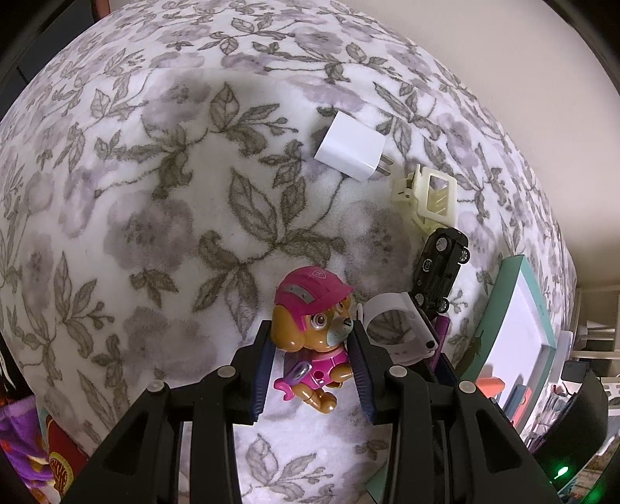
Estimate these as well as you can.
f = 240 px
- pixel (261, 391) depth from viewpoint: 3.1 inches
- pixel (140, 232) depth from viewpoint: 5.1 inches
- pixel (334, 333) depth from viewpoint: 4.0 inches
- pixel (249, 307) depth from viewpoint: 5.6 inches
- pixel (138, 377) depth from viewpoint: 4.7 inches
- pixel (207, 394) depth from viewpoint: 2.5 inches
